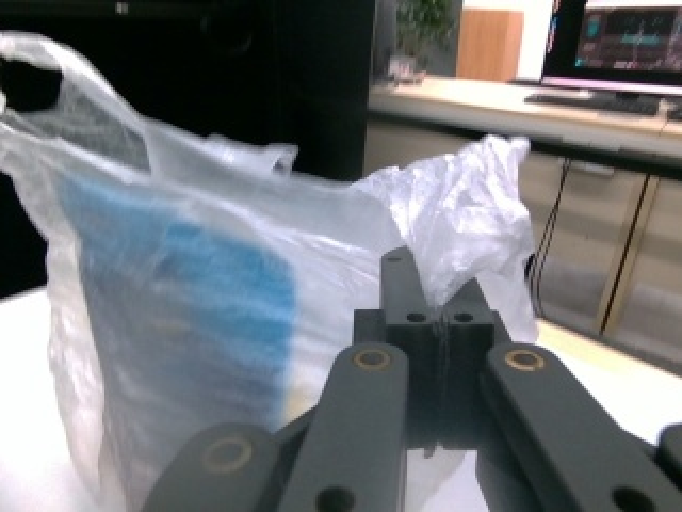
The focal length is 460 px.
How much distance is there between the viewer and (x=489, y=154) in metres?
0.148

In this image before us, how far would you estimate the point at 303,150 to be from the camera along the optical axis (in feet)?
5.954

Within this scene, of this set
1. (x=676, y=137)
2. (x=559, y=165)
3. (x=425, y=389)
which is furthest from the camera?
(x=559, y=165)

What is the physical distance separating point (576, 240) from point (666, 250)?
26.7 cm

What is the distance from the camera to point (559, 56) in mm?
1699

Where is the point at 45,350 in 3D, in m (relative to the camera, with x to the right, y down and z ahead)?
(-0.334, 0.108, 0.553)

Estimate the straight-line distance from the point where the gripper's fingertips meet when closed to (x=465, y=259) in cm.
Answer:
1.4

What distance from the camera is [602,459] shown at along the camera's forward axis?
0.050 m

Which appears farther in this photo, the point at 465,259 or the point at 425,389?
the point at 465,259

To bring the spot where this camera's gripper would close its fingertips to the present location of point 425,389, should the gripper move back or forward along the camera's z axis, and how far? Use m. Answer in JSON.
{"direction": "back", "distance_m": 0.028}

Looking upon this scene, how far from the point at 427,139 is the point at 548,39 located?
0.667m

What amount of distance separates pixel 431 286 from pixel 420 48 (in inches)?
183.01

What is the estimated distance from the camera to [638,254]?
143.2cm

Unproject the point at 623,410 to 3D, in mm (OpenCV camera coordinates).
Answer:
(281, 154, 436)

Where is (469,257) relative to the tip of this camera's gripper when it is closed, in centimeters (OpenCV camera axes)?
(1.4, -0.6, 0.2)

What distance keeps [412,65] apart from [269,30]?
78.3 centimetres

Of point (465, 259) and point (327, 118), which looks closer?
point (465, 259)

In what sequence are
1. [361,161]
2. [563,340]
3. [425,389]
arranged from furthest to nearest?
1. [361,161]
2. [563,340]
3. [425,389]

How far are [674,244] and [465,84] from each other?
1.074m

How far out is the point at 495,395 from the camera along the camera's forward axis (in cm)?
6.7

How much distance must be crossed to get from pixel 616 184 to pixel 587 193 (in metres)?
0.091

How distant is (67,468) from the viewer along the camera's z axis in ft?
1.348

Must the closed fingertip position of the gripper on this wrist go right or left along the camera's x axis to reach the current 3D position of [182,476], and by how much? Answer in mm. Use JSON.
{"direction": "left", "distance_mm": 36}

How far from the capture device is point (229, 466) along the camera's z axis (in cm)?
5.6

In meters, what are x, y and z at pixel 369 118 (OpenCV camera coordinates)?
(0.106, -0.490, 1.647)

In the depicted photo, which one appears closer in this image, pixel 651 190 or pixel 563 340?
pixel 563 340

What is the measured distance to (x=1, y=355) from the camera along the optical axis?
54.9cm
